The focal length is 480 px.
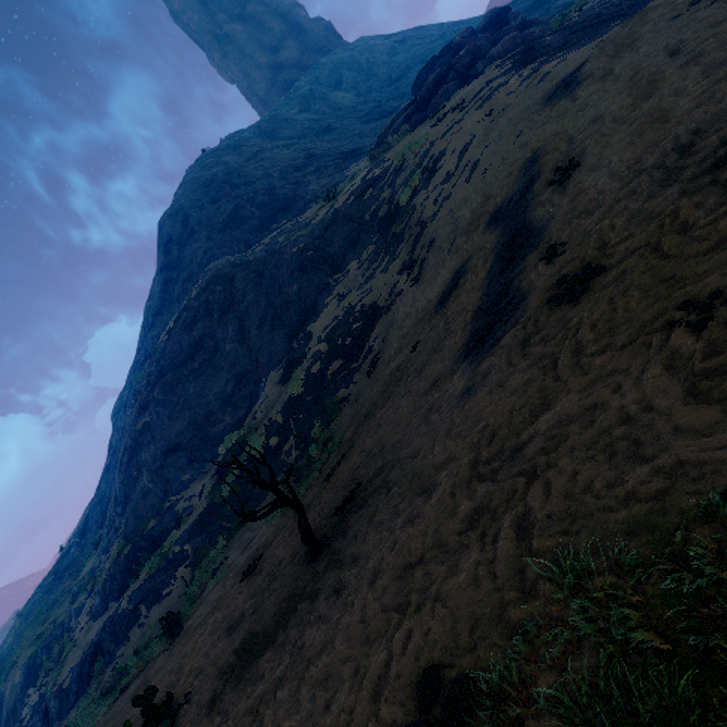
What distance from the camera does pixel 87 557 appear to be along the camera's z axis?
35463 mm

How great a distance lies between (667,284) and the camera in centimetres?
363

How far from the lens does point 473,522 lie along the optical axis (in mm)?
3554

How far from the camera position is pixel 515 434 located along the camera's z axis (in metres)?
4.06

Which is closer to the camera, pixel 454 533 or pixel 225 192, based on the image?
pixel 454 533

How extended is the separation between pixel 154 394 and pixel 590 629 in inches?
1137

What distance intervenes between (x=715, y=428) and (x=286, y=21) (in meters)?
98.4

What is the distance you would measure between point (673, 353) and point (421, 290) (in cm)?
1029

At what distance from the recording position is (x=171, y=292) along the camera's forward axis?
4019 centimetres

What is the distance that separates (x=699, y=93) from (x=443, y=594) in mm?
6977

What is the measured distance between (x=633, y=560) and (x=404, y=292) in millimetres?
12809

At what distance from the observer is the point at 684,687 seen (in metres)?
1.46

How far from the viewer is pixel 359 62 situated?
68.4m

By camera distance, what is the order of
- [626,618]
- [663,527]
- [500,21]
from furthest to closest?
[500,21]
[663,527]
[626,618]

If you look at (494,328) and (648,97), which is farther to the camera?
(648,97)

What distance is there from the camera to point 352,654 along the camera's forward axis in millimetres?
3665

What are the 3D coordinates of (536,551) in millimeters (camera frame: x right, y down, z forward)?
(1019, 1107, 2660)

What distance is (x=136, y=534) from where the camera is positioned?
23.4 meters

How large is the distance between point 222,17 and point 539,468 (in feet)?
326

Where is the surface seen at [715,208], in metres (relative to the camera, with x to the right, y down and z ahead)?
(2.98, -1.30, 3.91)

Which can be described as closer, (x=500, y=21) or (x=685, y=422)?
(x=685, y=422)

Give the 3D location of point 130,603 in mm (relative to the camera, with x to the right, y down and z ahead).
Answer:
(-9039, 9470, 18901)

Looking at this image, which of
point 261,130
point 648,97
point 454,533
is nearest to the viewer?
point 454,533
